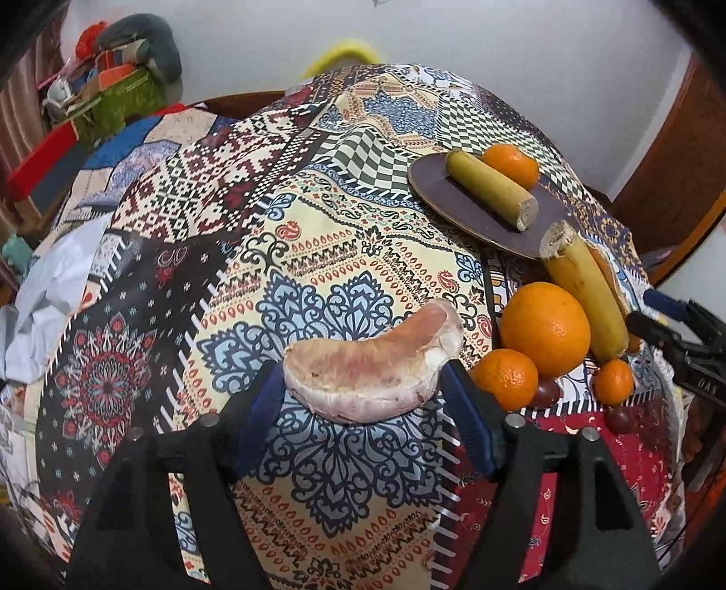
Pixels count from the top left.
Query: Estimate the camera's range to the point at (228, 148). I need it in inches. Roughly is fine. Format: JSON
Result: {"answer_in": 9}
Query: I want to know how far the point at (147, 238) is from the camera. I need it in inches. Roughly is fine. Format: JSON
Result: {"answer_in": 7}
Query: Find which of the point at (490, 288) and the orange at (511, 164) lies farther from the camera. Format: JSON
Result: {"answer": "orange at (511, 164)"}
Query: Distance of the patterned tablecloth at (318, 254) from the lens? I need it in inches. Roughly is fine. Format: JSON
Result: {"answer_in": 7}
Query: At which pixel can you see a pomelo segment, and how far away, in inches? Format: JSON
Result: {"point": [370, 363], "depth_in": 5}
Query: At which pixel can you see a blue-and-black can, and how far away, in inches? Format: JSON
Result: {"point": null, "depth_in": null}
